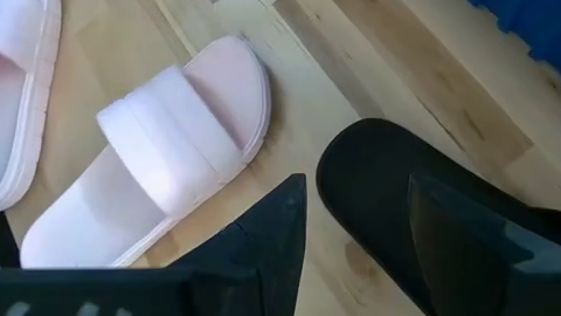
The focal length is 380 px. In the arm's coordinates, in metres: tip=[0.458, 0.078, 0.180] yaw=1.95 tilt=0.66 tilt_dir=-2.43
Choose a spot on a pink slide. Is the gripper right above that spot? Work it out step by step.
Pink slide: at (4, 22)
Going straight down, the gripper lands at: (400, 209)
Gap right in the picture: about -0.333 m
Gap up in the picture: about 0.159 m
Picture right, in the arm's axes = (cos(yaw), sin(yaw)) = (cos(1.95), sin(1.95)) = (-0.370, 0.929)
Picture up, in the arm's axes = (-sin(yaw), cos(yaw)) = (-0.929, -0.370)
Move = gap right * picture right + gap up * picture up = -0.333 * (-0.370, 0.929) + 0.159 * (-0.929, -0.370) = (-0.025, -0.368) m
Goal = tip + move = (0.458, 0.078) + (-0.025, -0.368) = (0.433, -0.290) m
Distance to move = sqrt((-0.025)^2 + (-0.368)^2) = 0.369 m
Lined up (within 0.02 m)? 0.369 >= 0.02, so no
